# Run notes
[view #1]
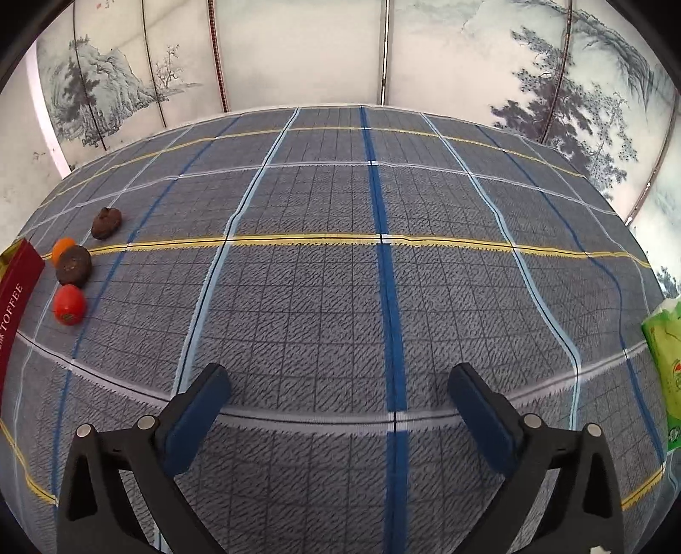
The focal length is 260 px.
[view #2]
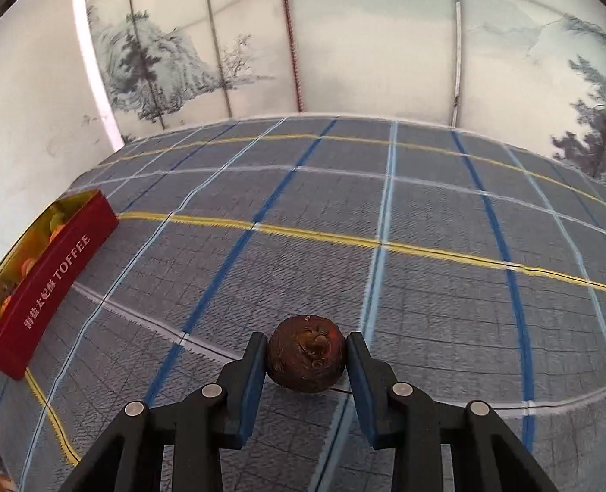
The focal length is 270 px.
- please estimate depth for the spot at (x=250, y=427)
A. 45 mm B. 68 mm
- B
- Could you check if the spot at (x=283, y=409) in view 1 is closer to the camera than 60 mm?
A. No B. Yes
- A
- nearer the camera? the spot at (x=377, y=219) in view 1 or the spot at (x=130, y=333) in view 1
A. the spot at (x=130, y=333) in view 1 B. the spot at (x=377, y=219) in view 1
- A
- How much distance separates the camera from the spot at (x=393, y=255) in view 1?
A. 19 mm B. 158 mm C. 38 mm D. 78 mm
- B
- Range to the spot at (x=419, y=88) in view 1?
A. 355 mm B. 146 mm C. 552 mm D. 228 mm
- C
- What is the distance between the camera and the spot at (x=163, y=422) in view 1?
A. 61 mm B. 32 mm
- A
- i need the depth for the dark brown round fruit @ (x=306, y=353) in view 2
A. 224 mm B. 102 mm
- B
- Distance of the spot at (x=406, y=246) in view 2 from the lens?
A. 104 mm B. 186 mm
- B
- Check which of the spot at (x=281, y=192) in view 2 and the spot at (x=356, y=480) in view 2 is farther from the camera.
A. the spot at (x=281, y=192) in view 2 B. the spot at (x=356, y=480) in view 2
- A
